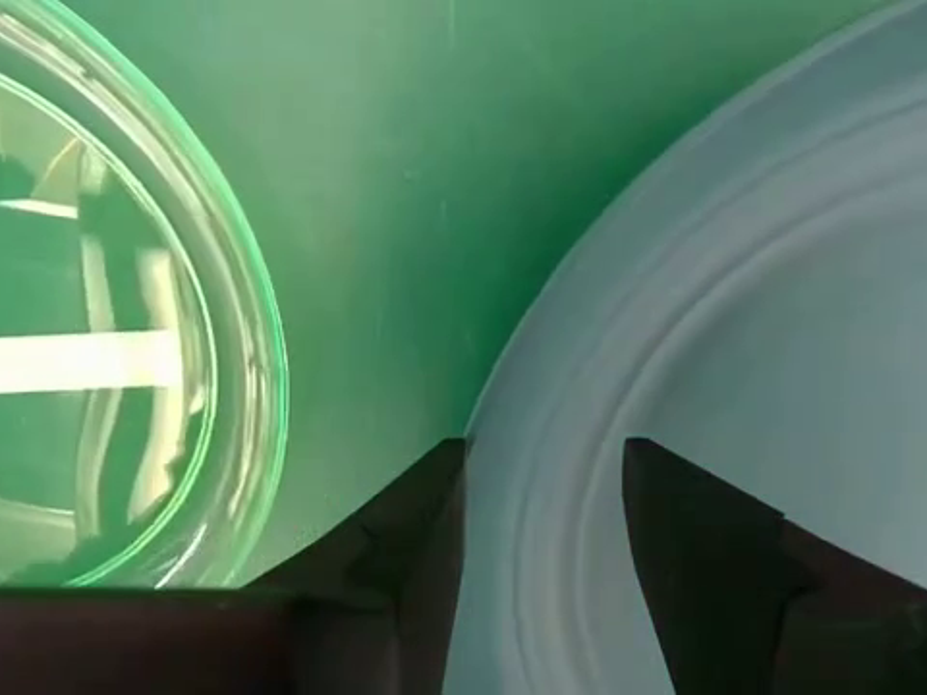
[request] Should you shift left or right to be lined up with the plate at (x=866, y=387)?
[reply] Confirmed: right.
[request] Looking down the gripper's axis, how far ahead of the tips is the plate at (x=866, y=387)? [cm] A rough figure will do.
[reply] 3 cm along the approach axis.
